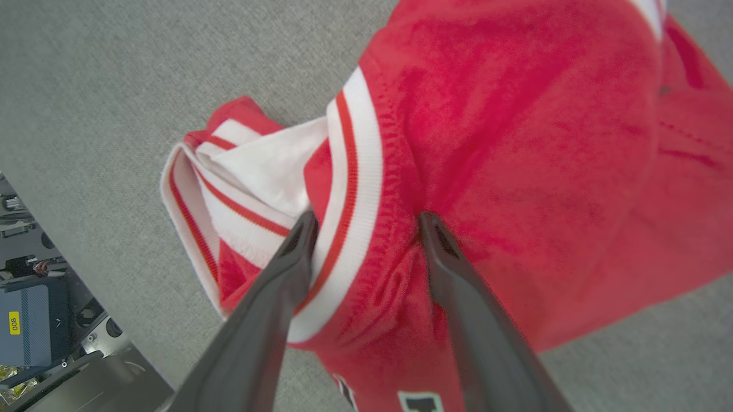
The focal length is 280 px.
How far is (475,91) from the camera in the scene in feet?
0.318

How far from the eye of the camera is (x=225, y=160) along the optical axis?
0.099 meters

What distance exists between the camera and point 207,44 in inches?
4.87

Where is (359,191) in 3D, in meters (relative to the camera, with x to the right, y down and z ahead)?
(-0.002, -0.004, 0.089)

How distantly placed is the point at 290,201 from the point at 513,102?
0.087m

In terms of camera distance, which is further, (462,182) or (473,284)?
(462,182)

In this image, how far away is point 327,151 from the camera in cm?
9.8

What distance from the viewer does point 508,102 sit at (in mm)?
97

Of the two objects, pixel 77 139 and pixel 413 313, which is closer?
pixel 413 313

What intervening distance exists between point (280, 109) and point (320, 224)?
6.1 cm

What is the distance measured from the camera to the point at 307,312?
0.299 ft

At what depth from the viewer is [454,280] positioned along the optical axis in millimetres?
76

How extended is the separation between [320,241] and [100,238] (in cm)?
13.3

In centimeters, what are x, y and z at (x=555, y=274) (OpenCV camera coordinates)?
(6.8, 2.6, 9.8)

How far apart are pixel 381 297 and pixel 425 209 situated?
0.115 feet

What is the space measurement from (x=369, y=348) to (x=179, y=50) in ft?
0.499

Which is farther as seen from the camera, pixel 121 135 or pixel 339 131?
pixel 121 135

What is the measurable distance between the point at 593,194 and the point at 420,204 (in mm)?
60

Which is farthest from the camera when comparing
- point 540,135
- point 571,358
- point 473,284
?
point 571,358

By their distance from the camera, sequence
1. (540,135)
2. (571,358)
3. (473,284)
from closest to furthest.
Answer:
(473,284) < (540,135) < (571,358)

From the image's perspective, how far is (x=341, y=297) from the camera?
89 mm

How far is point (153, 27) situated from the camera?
0.409 ft

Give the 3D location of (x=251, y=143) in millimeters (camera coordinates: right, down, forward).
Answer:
(-41, -21, 100)
